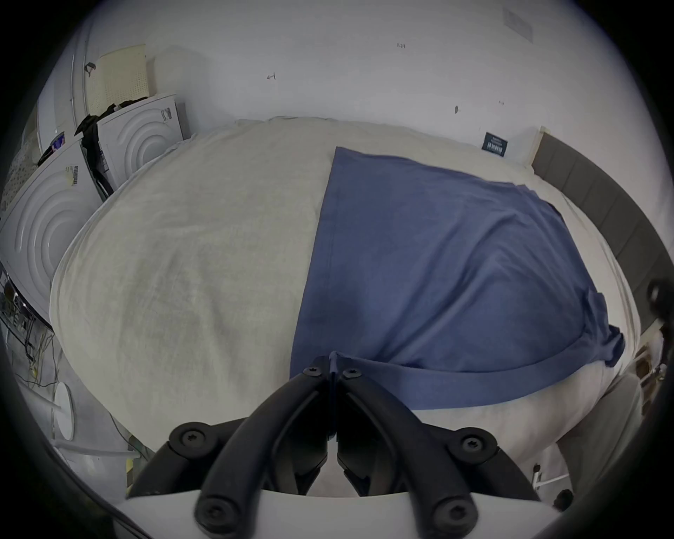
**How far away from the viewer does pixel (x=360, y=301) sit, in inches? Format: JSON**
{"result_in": 7}

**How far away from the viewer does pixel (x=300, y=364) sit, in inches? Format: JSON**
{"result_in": 5}

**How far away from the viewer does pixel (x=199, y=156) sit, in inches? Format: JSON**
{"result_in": 17}

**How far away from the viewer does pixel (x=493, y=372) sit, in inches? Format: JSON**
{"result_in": 5}

